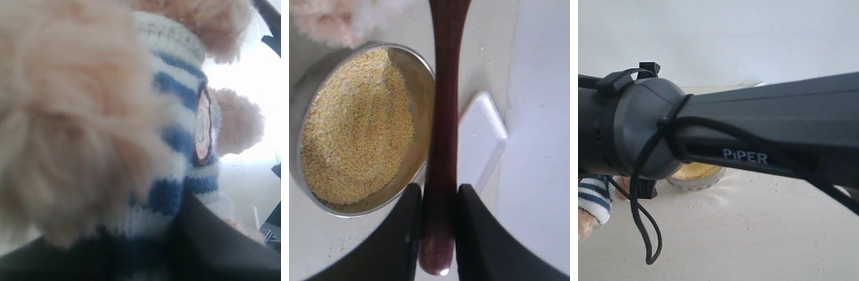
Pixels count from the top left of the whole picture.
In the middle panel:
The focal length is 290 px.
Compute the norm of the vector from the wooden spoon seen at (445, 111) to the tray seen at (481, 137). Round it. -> About 0.40 m.
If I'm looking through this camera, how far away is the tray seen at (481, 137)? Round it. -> About 0.50 m.
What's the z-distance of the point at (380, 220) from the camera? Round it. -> The camera is 0.36 m from the point at (380, 220).
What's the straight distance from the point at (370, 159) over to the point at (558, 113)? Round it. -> Estimated: 0.35 m.
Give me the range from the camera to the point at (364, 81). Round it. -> Maybe 0.23 m.
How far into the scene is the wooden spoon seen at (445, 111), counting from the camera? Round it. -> About 0.10 m.
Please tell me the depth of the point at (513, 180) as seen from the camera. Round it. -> 0.60 m from the camera.
